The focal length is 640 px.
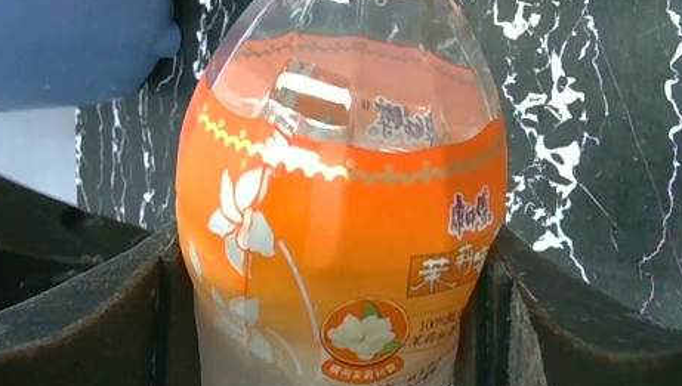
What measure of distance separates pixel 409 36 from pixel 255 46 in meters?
0.024

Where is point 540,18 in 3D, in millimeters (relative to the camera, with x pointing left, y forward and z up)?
(-115, 359, 101)

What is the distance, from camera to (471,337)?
118mm

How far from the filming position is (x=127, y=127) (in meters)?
0.691

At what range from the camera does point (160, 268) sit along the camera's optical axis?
0.340ft

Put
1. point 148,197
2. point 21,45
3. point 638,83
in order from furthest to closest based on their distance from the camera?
point 148,197
point 21,45
point 638,83

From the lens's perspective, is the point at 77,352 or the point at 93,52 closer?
the point at 77,352

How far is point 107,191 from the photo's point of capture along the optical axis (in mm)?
738

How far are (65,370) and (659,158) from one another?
0.322 metres

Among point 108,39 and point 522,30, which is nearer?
point 522,30

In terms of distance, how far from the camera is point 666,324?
0.335m

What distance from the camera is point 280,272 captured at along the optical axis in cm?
9.6

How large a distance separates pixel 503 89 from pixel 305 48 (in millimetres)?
308

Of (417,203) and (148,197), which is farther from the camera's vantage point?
(148,197)

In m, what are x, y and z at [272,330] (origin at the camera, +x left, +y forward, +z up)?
(0.010, 0.102, -0.021)

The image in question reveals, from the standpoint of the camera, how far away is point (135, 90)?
63.7 cm

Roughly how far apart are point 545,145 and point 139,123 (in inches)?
17.77

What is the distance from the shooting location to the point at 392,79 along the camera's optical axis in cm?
9.3

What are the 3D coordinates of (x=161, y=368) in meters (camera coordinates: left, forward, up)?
(0.028, 0.106, -0.028)

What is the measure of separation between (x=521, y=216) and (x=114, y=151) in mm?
492

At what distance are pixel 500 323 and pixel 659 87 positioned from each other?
27.2 centimetres

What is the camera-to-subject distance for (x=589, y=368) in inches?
2.45

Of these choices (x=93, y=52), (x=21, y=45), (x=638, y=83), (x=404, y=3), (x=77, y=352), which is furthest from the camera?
(x=93, y=52)
